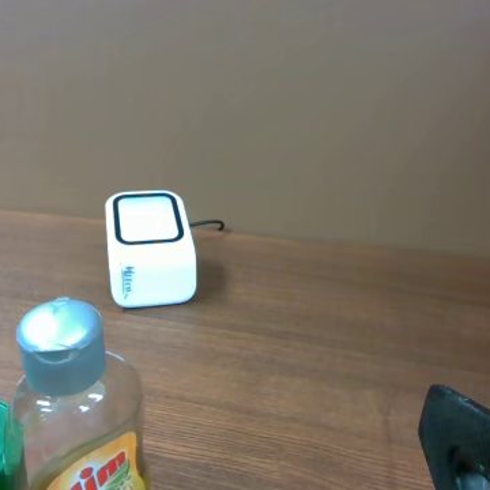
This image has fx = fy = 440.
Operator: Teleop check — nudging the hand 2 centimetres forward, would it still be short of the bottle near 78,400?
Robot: yes
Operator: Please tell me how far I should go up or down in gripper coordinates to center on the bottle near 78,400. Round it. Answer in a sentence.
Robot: The gripper's vertical error to the bottle near 78,400, expressed in its own frame, is 2 inches down.
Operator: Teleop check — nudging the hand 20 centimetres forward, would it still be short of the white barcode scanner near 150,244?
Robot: yes
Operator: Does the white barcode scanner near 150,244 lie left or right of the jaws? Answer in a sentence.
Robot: To bring the tool in line with the white barcode scanner near 150,244, nudge it left.
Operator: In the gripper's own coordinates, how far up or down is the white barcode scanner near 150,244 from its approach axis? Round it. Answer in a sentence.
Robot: The up/down offset of the white barcode scanner near 150,244 from the tool axis, in the end effector's frame, is 5 inches down.
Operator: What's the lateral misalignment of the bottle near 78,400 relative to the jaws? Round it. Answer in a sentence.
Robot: The side-to-side move that centers the gripper on the bottle near 78,400 is 2 inches to the left.
